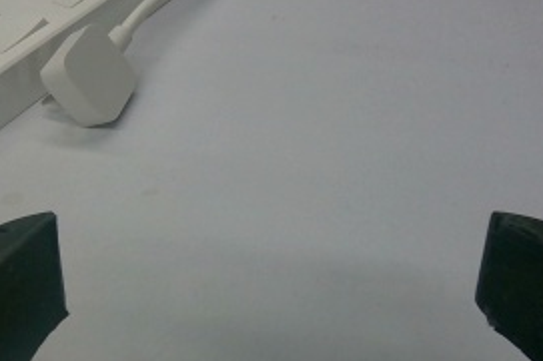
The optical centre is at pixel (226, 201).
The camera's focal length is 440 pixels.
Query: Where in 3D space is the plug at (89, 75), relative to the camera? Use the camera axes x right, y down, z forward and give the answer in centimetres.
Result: -6.0, -5.5, 19.0
